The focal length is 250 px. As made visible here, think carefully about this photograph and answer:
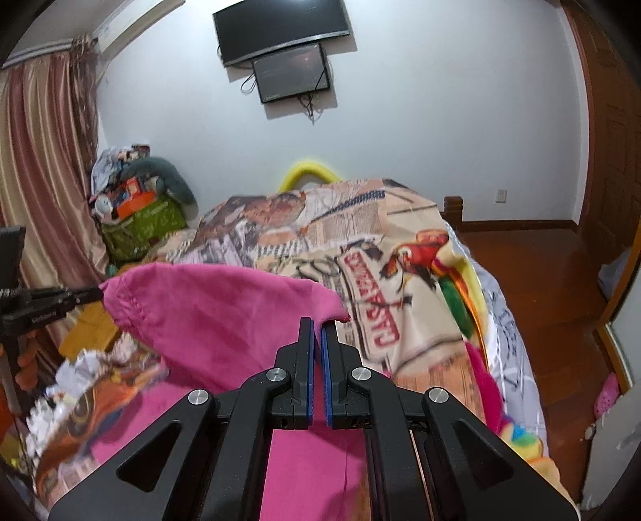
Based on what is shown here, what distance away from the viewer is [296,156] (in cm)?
137.4

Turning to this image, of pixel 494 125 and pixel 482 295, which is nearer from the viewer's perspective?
pixel 482 295

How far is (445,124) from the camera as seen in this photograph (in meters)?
1.097

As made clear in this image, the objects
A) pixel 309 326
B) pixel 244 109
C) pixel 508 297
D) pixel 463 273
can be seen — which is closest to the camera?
pixel 309 326

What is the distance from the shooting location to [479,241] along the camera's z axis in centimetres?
133.9

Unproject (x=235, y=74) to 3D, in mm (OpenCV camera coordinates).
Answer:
(-463, -1143, 1097)

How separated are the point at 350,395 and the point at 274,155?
1511 millimetres

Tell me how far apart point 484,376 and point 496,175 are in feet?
5.034

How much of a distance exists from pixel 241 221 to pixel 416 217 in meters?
0.495

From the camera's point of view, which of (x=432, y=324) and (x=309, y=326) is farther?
(x=432, y=324)

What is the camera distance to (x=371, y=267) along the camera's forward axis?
18.63 inches

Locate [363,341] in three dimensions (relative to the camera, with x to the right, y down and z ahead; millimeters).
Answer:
(72, 106, 334)

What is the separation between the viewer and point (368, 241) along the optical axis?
52.8cm

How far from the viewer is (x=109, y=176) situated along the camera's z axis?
4.467 feet

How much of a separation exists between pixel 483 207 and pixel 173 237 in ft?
6.062

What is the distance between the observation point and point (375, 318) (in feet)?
1.181

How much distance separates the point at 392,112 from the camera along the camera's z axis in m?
1.127
